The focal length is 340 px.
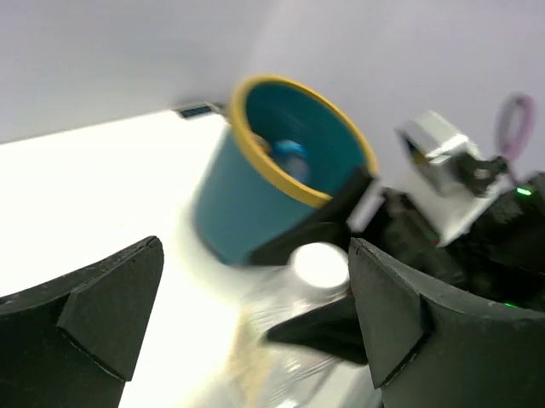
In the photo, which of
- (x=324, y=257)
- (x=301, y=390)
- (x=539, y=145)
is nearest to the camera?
(x=324, y=257)

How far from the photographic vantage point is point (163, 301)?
20.98 inches

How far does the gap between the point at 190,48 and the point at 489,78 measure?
54.5 cm

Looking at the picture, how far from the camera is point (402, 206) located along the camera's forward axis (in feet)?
0.802

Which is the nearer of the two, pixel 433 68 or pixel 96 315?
pixel 96 315

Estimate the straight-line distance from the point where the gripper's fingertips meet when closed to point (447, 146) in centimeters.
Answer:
13.3

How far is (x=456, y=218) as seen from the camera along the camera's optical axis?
21.7cm

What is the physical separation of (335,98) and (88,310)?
722 mm

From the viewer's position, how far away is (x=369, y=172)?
26.0 cm

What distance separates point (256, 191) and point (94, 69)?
13.98 inches

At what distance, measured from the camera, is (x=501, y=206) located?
0.791 ft

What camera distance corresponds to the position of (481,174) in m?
0.195

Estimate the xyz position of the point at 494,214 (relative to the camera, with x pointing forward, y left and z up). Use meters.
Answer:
(0.244, -0.169, -0.006)

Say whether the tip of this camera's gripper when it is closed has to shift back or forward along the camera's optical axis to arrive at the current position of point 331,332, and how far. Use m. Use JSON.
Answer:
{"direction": "forward", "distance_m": 0.076}

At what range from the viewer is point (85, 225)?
53.9 cm

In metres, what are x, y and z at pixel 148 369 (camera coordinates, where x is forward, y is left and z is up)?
(0.470, 0.167, -0.230)

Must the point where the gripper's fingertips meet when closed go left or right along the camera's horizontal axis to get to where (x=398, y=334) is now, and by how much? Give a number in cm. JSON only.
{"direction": "right", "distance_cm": 4.2}

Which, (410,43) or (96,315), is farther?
(410,43)

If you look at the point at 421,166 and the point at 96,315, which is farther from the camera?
the point at 421,166

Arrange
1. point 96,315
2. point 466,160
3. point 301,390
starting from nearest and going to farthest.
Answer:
1. point 96,315
2. point 466,160
3. point 301,390

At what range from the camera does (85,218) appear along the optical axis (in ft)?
1.792

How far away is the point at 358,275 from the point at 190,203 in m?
0.565

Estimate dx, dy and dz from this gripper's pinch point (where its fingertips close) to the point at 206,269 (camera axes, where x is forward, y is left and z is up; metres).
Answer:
(0.451, 0.102, -0.094)

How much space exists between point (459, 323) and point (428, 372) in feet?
0.064

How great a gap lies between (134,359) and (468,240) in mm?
252

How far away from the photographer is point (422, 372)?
7.7 centimetres

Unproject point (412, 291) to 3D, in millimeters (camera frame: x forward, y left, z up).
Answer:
(85, -37, -22)
